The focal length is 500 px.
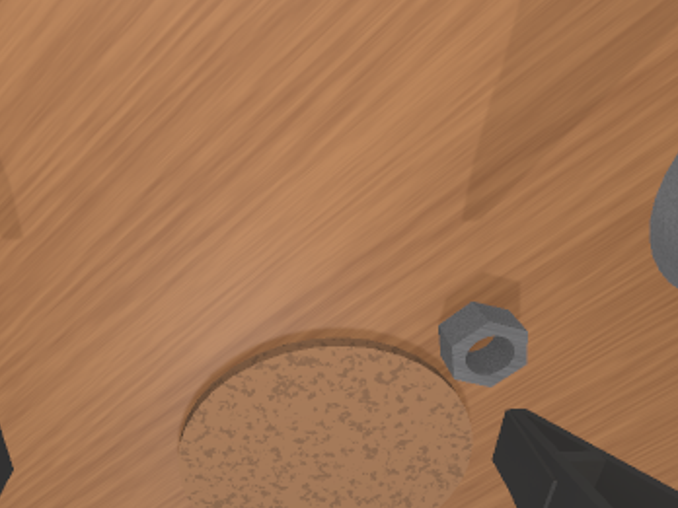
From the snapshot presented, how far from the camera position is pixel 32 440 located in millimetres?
136

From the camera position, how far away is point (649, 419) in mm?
176

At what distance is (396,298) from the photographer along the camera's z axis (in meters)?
0.138

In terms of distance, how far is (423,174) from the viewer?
123 mm

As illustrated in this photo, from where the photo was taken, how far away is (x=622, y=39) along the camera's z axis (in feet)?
0.389

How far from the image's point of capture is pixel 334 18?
104 mm

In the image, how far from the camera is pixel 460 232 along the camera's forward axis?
13.2cm

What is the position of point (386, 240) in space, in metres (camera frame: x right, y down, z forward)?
(0.010, -0.003, 0.129)

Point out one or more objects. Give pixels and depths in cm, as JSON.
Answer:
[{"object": "coaster", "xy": [324, 446], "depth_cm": 15.2}, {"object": "nut", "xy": [488, 357], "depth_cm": 14.7}]

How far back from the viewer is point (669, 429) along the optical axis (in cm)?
17.9

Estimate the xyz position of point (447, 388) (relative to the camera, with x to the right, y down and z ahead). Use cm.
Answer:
(2.9, 3.9, 15.0)
